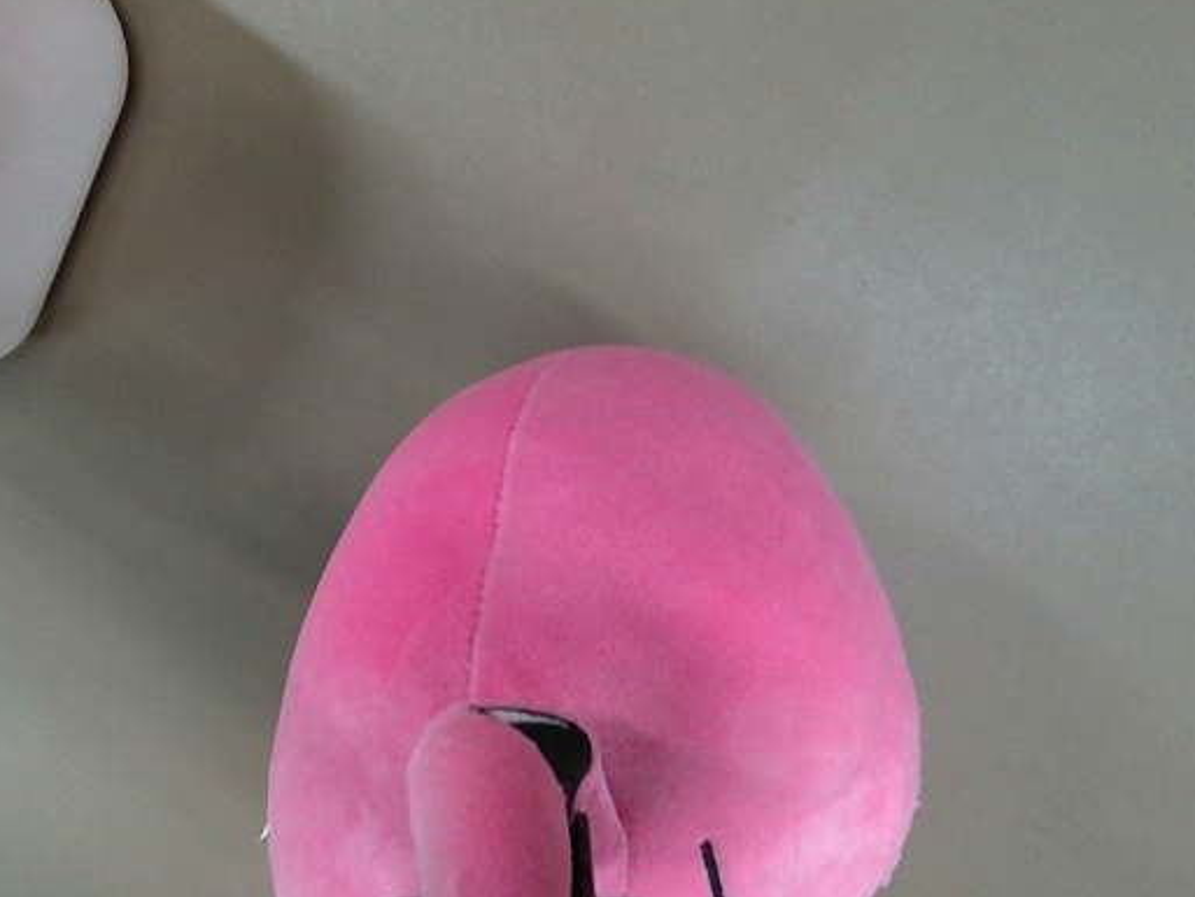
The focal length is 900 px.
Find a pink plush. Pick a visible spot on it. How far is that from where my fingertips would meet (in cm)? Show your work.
Where the fingertips would meet: at (524, 860), depth ≈ 16.4 cm
Pink plush: at (606, 546), depth ≈ 17.5 cm
Forward = object depth - fingertip depth = 17.5 - 16.4 = 1.1 cm
Right of the fingertips ≈ 1.5 cm
Down from the fingertips ≈ -5.7 cm
Distance = √(forward² + right² + down²) = √(1.1² + 1.5² + (-5.7)²) = 6.0 cm
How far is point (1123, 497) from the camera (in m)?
0.349
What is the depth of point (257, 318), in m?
0.409
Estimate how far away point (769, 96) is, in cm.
34.3
